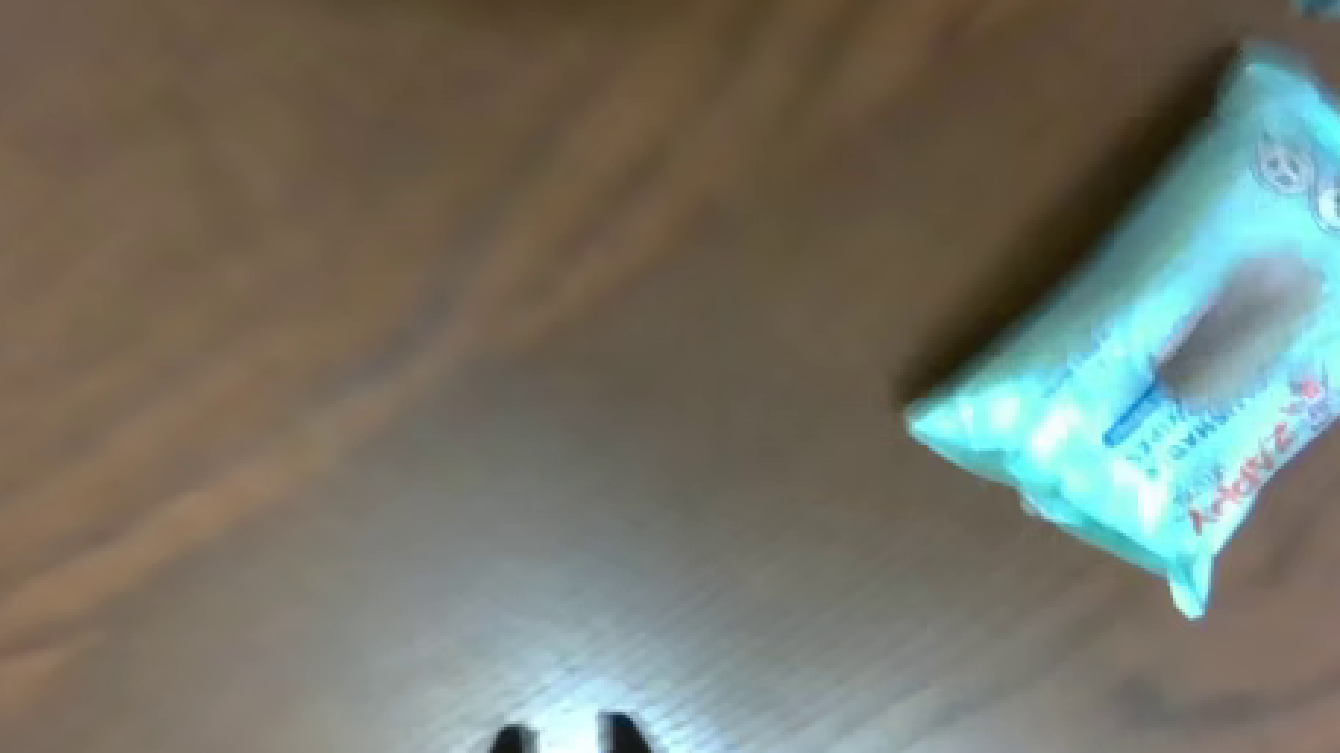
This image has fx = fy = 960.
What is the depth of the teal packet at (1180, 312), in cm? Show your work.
Actual size ≈ 6.6 cm
Opposite edges: (1102, 247), (1320, 429)
Apparent size = √((1320 - 1102)² + (429 - 247)²) = 284 px
Distance = focal length × actual size / apparent size = 960 × 6.6 / 284 = 22.3 cm
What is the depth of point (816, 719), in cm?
28.3
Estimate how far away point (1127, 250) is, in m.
0.23
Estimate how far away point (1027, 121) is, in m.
0.25
